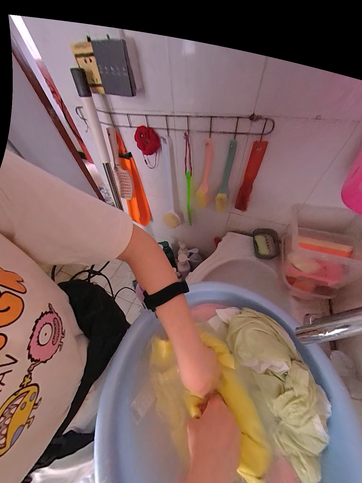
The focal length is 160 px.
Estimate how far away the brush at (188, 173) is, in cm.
56.7
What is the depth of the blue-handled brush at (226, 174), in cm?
48.4
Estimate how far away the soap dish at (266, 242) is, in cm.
55.7
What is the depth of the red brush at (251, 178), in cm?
46.6
